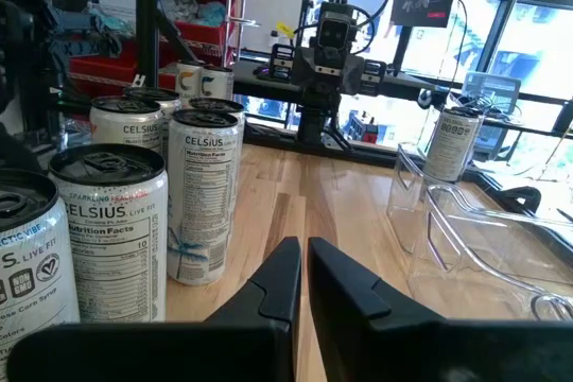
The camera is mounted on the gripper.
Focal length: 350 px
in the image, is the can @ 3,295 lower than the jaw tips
yes
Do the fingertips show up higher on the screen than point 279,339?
yes
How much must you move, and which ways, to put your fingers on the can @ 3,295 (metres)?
left by 0.109 metres, down by 0.023 metres, forward by 0.007 metres
